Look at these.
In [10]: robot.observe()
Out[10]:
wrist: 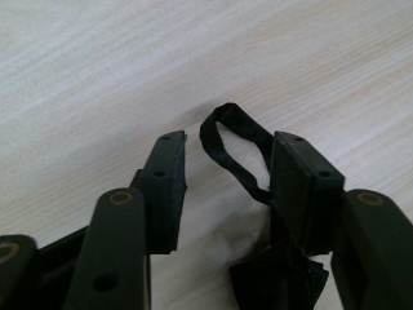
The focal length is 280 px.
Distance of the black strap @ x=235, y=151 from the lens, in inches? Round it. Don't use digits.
six inches

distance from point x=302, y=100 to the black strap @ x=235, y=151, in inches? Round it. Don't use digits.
two inches

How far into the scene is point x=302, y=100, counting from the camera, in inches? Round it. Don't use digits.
six inches

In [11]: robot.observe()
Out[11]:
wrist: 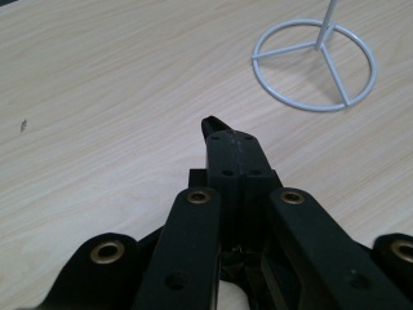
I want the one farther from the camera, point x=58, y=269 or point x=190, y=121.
point x=190, y=121

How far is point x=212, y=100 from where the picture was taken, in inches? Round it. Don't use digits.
twelve inches

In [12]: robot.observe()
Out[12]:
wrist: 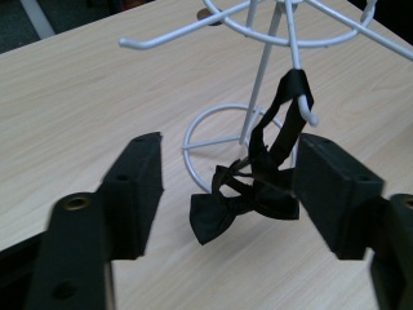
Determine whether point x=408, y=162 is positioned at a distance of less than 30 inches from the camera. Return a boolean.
true

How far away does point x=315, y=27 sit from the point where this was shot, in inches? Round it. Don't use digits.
nineteen inches

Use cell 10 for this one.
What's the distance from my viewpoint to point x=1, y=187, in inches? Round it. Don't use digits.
five inches

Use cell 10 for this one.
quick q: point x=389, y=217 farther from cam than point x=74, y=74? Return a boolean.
false

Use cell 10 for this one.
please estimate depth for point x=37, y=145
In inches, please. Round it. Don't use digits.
five inches

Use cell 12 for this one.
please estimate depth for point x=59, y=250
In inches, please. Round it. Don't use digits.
two inches

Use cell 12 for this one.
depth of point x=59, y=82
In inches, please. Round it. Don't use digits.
fifteen inches

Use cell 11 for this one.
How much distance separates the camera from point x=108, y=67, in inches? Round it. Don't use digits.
thirteen inches

